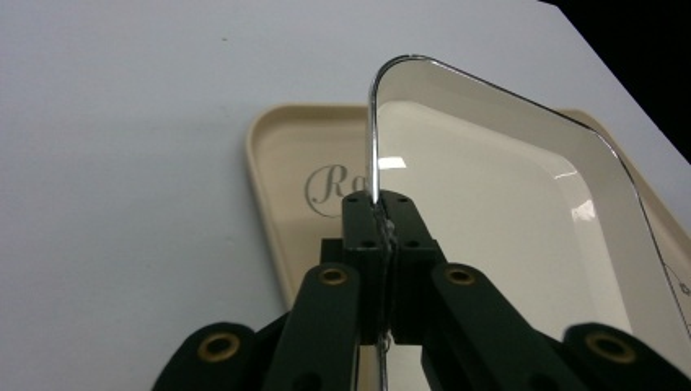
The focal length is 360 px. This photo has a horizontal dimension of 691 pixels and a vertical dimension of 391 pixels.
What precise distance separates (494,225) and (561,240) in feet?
0.124

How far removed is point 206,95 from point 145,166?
2.30 inches

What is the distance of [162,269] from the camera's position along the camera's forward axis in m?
0.149

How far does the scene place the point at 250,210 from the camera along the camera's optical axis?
0.583 ft

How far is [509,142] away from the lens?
18.3 cm

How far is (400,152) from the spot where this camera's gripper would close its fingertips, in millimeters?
49

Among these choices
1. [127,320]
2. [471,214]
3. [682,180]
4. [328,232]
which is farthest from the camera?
[682,180]

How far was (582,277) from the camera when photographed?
0.165m

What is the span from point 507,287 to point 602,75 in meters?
0.553

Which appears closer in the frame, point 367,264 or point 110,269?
point 367,264

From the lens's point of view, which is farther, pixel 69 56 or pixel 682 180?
pixel 682 180

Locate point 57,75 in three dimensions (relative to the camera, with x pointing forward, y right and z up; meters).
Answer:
(0.170, -0.139, 0.058)

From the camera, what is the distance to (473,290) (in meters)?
0.067

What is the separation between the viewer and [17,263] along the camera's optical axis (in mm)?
129

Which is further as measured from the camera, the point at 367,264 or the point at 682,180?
the point at 682,180

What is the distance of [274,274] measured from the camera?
0.548ft

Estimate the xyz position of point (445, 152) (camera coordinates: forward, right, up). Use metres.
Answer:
(0.166, 0.047, 0.020)

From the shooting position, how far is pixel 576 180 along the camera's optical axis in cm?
18.6

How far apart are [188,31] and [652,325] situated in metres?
0.292

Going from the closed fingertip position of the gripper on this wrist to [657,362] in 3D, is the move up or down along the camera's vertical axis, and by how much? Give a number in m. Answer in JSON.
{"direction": "down", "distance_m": 0.017}

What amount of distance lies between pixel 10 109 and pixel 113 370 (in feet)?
0.398

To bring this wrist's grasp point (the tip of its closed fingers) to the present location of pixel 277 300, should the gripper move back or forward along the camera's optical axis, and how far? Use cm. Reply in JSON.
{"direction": "forward", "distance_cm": 4.8}

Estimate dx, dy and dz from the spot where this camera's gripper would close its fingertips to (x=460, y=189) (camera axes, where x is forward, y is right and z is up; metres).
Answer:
(0.049, 0.043, 0.010)

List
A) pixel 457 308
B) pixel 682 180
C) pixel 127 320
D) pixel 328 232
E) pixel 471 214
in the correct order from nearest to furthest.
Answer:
1. pixel 457 308
2. pixel 127 320
3. pixel 471 214
4. pixel 328 232
5. pixel 682 180

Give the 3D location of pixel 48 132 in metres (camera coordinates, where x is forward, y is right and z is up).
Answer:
(0.155, -0.132, 0.028)

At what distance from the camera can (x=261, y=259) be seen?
168mm

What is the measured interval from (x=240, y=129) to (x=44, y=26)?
10.8 cm
